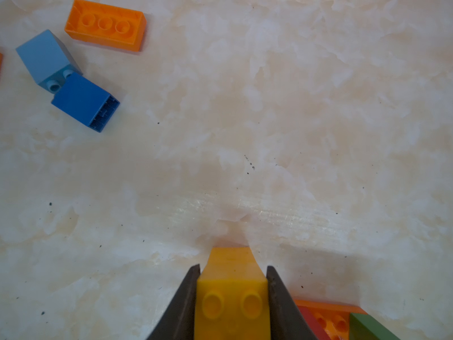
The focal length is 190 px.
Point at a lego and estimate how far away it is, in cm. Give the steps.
Pixel: (106, 25)
Endpoints: (68, 17), (143, 32)
Apparent size = √((143 - 68)² + (32 - 17)²) = 76 px
Physical size ≈ 6.7 cm
Depth = focal length · physical size / apparent size = 190 · 6.7 / 76 = 16.8 cm
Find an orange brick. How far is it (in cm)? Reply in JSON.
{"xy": [330, 314], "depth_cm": 14.3}
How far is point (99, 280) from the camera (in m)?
0.15
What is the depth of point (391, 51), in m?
0.19
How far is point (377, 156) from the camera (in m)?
0.17
